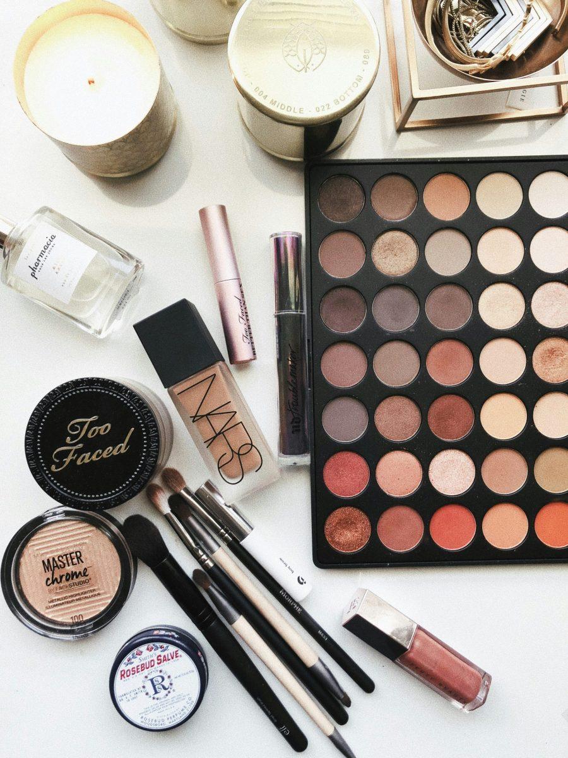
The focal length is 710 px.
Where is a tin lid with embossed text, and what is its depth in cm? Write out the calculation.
Position in the image: (93, 443)
Edges: (26, 458), (159, 427)
Span in pixels = √((159 − 26)² + (458 − 427)²) = 137 px
Real span ≈ 7.4 cm
Distance from the camera = focal length × real span ÷ span in pixels = 710 × 7.4 ÷ 137 = 38.4 cm
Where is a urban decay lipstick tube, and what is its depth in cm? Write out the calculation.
Position in the image: (291, 348)
Edges: (286, 232), (295, 463)
Span in pixels = √((295 − 286)² + (463 − 232)²) = 231 px
Real span ≈ 13.5 cm
Distance from the camera = focal length × real span ÷ span in pixels = 710 × 13.5 ÷ 231 = 41.5 cm
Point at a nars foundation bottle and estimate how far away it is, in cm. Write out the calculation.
Position in the image: (208, 400)
Edges: (161, 311), (254, 489)
Span in pixels = √((254 − 161)² + (489 − 311)²) = 201 px
Real span ≈ 11.2 cm
Distance from the camera = focal length × real span ÷ span in pixels = 710 × 11.2 ÷ 201 = 39.6 cm
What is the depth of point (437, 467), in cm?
42.1
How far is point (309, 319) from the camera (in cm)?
41.7
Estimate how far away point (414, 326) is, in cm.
42.0
